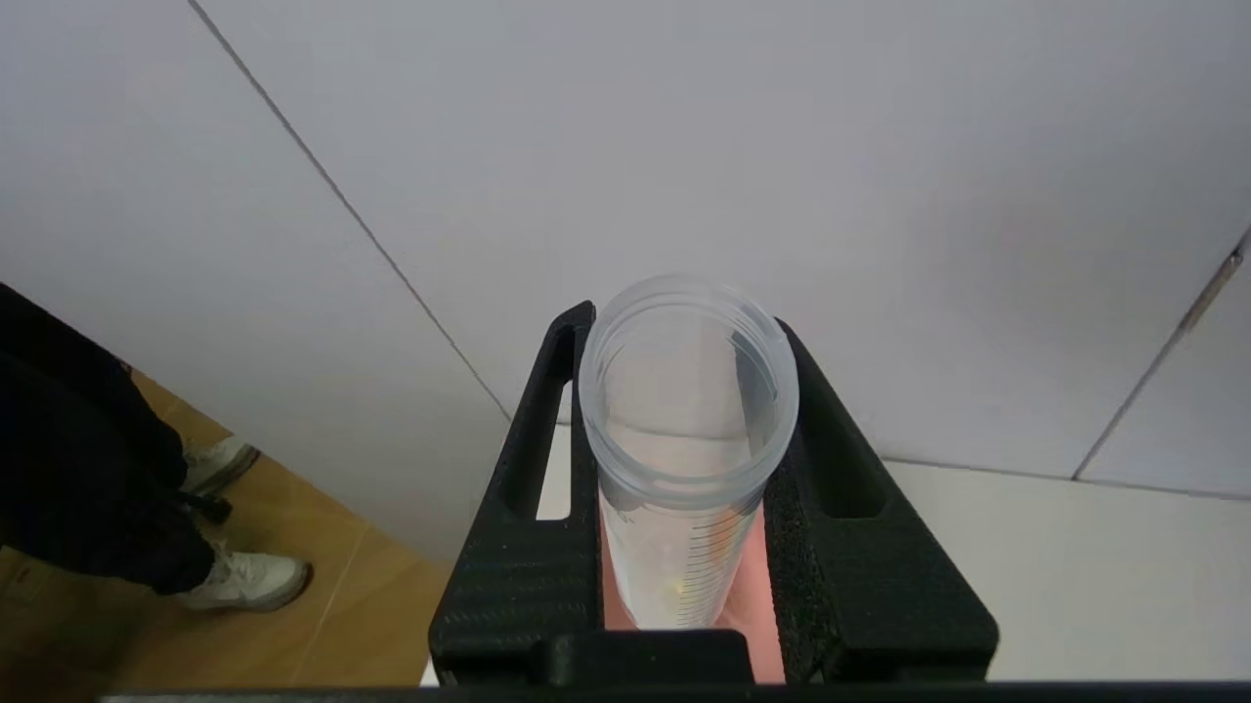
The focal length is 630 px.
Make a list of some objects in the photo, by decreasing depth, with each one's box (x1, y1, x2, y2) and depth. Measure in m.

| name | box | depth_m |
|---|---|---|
| white shoe | [181, 436, 260, 495] | 1.545 |
| white shoe | [177, 551, 312, 612] | 1.291 |

